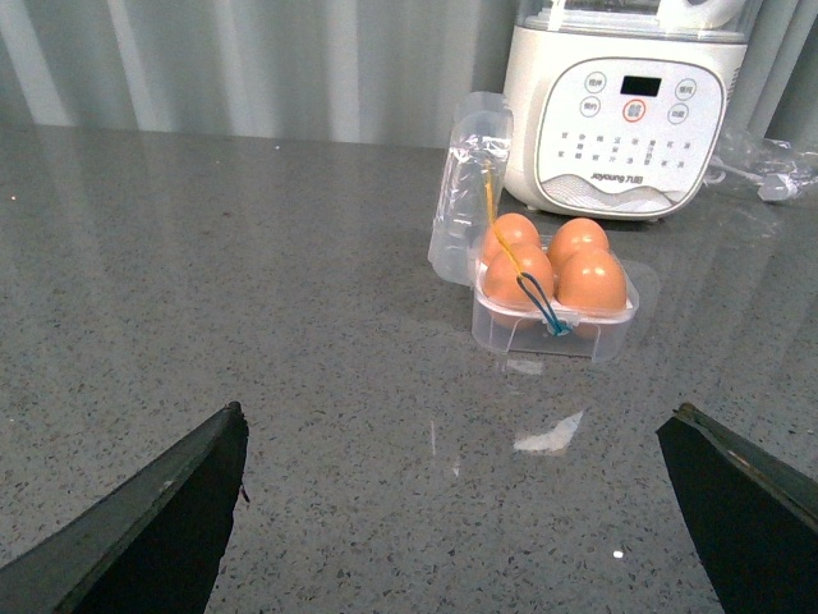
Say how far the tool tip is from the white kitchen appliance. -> 42.1 centimeters
